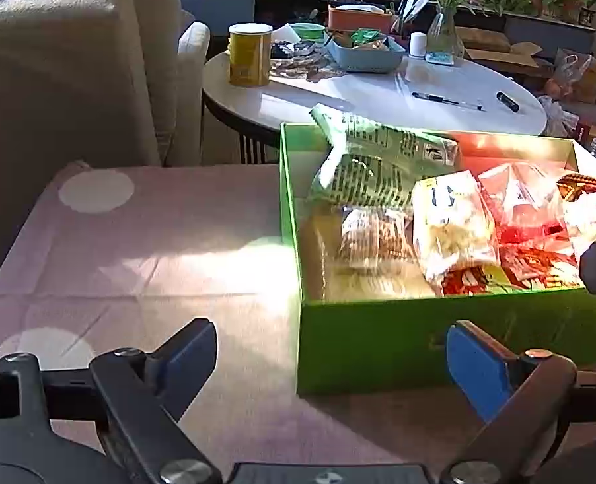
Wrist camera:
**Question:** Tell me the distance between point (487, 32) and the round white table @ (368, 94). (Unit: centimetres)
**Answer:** Approx. 177.9 cm

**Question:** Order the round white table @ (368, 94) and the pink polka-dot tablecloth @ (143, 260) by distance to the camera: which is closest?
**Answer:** The pink polka-dot tablecloth

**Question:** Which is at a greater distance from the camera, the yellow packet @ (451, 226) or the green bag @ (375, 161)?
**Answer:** The green bag

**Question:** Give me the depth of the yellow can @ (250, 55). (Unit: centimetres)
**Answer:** Approx. 91.5 cm

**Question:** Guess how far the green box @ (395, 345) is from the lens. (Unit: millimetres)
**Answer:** Approx. 239 mm

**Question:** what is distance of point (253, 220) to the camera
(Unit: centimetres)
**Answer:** Approx. 39.1 cm

